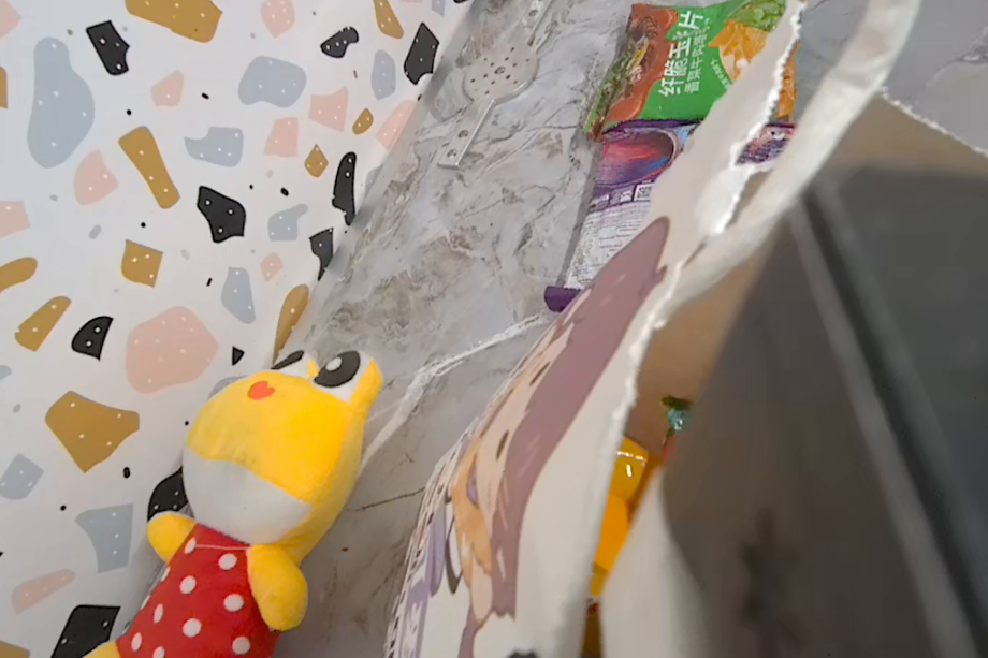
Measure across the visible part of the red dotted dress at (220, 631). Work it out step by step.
Actual size ≈ 7.0 cm
Opposite edges: (146, 598), (271, 654)
Size in the image = √((271 − 146)² + (654 − 598)²) = 137 px
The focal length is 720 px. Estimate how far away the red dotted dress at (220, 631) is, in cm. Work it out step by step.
Distance from the camera = focal length × actual size ÷ size in the image = 720 × 7.0 ÷ 137 = 36.8 cm
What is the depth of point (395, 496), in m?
0.424
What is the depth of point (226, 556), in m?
0.367
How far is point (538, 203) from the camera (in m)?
0.517
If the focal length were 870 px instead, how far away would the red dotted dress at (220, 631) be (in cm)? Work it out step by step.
Distance from the camera = focal length × actual size ÷ size in the image = 870 × 7.0 ÷ 137 = 44.5 cm
